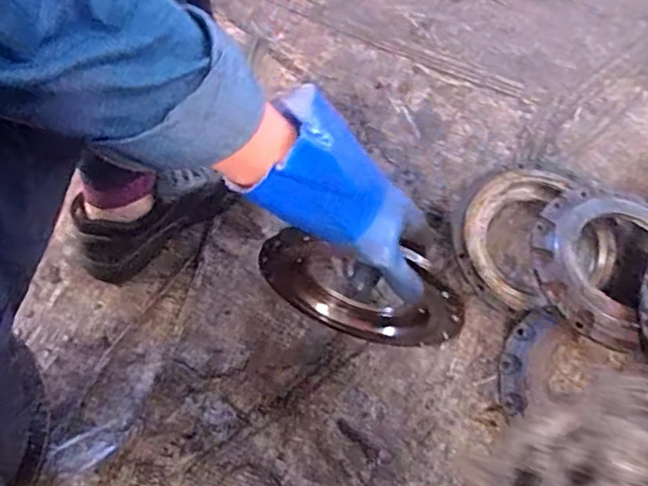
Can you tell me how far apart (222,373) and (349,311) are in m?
0.16

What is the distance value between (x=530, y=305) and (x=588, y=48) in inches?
15.78

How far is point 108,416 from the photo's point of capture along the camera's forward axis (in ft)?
2.14

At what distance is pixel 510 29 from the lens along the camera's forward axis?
2.750ft

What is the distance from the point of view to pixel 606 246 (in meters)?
0.72

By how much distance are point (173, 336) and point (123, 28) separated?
0.44 m

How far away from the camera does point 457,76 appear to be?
2.664ft

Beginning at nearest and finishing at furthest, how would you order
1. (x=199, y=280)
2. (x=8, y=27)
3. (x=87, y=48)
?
(x=8, y=27)
(x=87, y=48)
(x=199, y=280)

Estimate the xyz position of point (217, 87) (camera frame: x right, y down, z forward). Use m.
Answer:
(-0.066, -0.096, 0.358)

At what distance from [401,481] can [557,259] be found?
0.993 ft

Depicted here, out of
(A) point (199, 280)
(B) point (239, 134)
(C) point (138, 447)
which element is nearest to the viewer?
(B) point (239, 134)

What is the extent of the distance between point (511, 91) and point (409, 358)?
0.40 m

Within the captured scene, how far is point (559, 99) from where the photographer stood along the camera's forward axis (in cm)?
80.1

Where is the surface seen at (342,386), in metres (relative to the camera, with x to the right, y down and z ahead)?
(0.021, 0.167, 0.677)

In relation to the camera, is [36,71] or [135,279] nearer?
[36,71]

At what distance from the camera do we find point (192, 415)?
63.9 centimetres

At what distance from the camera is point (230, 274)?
0.71m

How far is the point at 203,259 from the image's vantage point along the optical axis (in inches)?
28.07

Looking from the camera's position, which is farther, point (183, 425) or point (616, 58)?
point (616, 58)

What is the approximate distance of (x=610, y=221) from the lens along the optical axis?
28.64 inches

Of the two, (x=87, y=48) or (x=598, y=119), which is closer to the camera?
(x=87, y=48)

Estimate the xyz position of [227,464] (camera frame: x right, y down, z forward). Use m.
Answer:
(-0.106, 0.244, 0.639)

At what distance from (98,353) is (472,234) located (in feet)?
1.54
